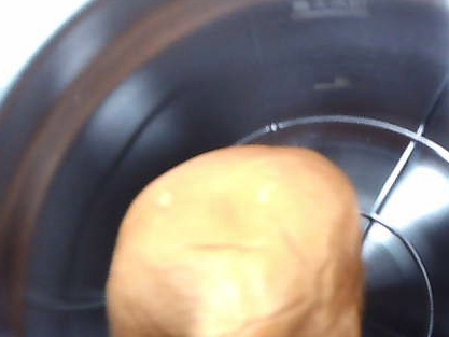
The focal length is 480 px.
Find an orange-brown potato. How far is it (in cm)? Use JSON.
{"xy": [236, 278], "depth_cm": 7.5}
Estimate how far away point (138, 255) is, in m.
0.079
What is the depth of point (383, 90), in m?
0.122
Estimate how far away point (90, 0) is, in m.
0.089
